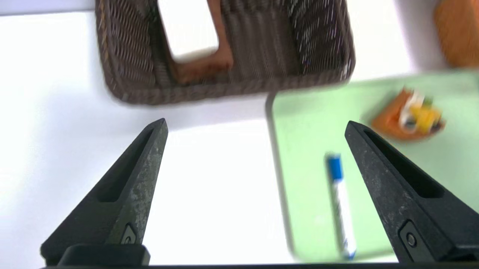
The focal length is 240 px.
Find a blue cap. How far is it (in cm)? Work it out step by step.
Pixel: (333, 159)
Edge pixels: (333, 155), (337, 180)
Size in the image = √((337 - 333)² + (180 - 155)²) = 25 px
True size ≈ 3.7 cm
Distance = focal length · true size / size in the image = 240 · 3.7 / 25 = 35.5 cm
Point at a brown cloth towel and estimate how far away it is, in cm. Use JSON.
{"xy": [200, 69], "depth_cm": 32.9}
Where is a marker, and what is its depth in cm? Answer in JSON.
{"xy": [343, 212], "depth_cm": 34.5}
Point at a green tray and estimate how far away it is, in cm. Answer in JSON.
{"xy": [311, 113], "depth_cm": 38.5}
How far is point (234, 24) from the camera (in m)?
0.39
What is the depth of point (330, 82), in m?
0.29
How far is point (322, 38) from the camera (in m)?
0.33
